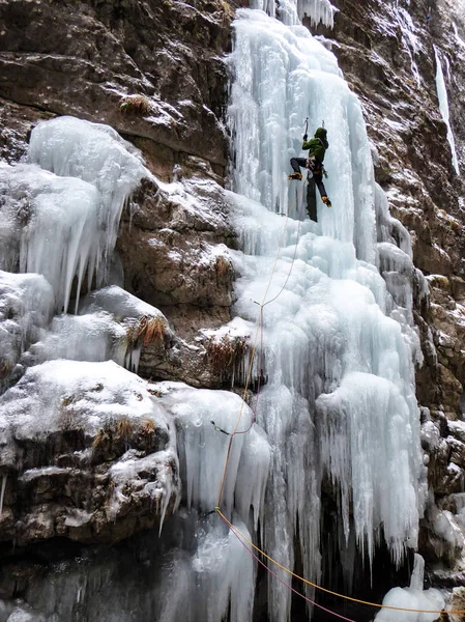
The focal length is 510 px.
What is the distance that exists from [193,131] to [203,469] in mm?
4168

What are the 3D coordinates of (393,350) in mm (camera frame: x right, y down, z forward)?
(1832, 455, 5824)

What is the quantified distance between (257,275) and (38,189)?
8.43ft

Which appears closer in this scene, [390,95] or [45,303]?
[45,303]

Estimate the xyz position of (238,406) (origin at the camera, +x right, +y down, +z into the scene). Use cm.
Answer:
(5, 84, 448)

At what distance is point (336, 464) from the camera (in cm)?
501

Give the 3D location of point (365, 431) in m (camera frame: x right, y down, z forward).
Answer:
(1.34, 1.22, 5.14)

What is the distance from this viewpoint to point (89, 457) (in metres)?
3.50

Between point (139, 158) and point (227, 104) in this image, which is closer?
point (139, 158)

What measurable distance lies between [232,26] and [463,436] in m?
7.29

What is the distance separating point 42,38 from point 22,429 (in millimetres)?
4421

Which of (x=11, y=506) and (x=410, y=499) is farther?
(x=410, y=499)

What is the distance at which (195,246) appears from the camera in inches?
218

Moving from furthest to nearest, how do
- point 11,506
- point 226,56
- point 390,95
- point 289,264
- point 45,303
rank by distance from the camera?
point 390,95
point 226,56
point 289,264
point 45,303
point 11,506

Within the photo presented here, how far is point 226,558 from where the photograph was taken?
155 inches

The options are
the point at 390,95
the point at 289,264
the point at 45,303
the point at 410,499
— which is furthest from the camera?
the point at 390,95

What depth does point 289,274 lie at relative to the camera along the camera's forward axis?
5.97m

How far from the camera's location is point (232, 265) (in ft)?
19.2

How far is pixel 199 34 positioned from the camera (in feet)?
23.2

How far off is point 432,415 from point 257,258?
153 inches

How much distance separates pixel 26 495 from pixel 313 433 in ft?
8.98

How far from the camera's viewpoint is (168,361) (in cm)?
479

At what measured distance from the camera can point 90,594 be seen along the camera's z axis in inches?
139
